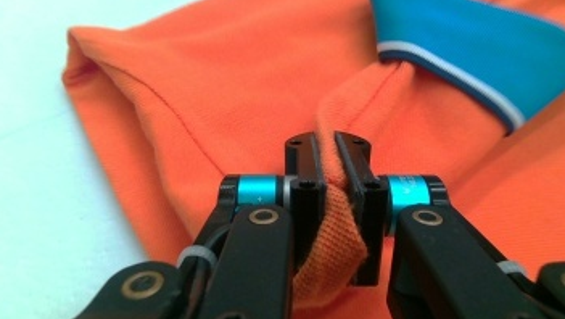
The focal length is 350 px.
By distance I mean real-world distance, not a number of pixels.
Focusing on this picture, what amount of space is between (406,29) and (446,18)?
0.026 meters

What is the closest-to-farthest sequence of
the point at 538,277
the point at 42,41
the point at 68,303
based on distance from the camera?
the point at 538,277, the point at 68,303, the point at 42,41

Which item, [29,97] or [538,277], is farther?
[29,97]

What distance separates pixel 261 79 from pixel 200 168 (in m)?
0.065

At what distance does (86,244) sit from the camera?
125 millimetres

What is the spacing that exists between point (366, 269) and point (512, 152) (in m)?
0.117

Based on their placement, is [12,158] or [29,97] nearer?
[12,158]

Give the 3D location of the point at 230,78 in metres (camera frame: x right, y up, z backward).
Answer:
(-0.025, 0.039, -0.169)

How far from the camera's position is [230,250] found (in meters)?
0.064

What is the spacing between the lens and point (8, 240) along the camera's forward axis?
0.409 ft

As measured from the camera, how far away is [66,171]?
0.142 metres

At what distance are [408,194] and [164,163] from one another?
0.263 feet

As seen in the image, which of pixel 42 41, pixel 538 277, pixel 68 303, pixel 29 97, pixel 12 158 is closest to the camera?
pixel 538 277

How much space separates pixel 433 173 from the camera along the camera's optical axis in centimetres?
13.3

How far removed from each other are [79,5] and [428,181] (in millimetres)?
219

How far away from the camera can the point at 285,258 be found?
0.062m

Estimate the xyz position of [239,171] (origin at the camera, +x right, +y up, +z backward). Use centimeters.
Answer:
(-1.6, -0.4, -12.9)

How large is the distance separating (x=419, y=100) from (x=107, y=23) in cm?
17.4

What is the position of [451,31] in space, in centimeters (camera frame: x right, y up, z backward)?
(8.6, 6.5, -17.4)

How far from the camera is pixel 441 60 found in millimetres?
164

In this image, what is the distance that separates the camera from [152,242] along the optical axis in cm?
10.7

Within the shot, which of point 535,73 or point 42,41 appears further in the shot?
point 42,41

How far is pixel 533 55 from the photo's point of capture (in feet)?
0.545
